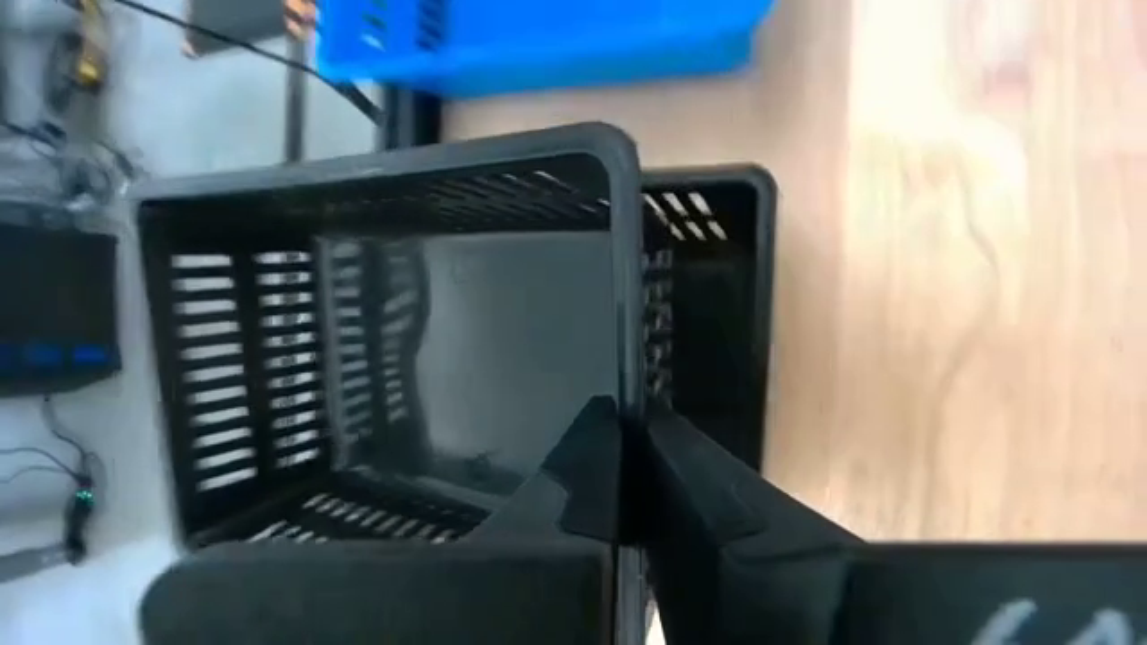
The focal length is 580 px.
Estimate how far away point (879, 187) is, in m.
0.171
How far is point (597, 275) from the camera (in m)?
0.158
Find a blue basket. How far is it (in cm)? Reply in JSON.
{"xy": [583, 54], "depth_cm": 17.1}
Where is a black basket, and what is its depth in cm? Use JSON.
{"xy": [396, 289], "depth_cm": 19.2}
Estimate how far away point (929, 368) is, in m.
0.166
